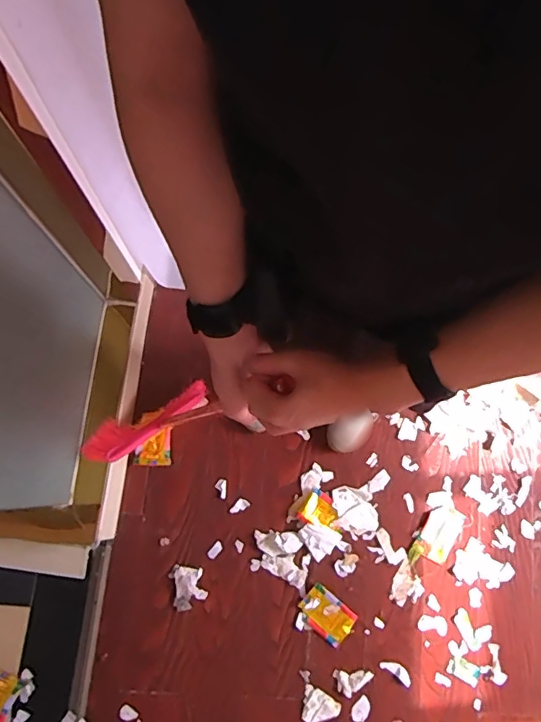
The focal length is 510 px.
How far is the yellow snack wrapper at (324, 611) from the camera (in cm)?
126.6
